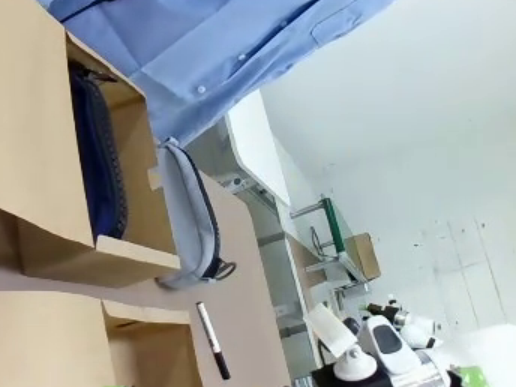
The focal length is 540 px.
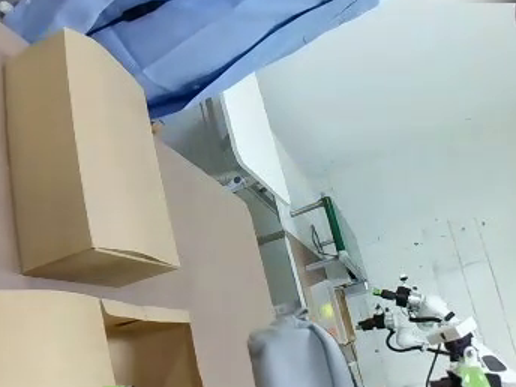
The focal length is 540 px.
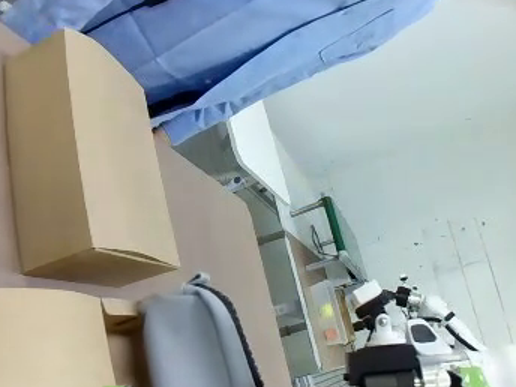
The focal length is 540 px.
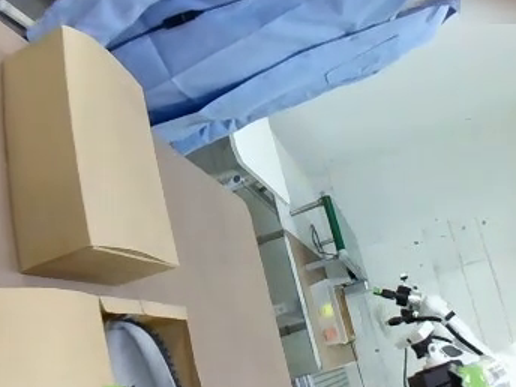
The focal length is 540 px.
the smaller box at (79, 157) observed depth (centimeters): 47.9
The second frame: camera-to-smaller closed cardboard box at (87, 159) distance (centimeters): 49.2
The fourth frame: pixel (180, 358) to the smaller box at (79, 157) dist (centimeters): 26.0
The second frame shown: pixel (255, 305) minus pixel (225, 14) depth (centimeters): 34.6
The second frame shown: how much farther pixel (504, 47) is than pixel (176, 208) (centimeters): 199.3
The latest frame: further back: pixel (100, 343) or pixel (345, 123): pixel (345, 123)
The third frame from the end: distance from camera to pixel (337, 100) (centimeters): 315.6
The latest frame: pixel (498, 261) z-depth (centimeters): 338.5
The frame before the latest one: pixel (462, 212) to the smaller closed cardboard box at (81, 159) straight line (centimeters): 345.3
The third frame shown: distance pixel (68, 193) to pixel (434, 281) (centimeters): 335.0
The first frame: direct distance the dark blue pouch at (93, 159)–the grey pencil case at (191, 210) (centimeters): 26.3
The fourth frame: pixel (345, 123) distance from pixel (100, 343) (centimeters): 320.5
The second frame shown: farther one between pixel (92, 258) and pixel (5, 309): pixel (92, 258)
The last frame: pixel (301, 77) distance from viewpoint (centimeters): 90.5
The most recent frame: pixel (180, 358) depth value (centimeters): 59.4
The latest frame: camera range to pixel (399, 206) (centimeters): 370.1
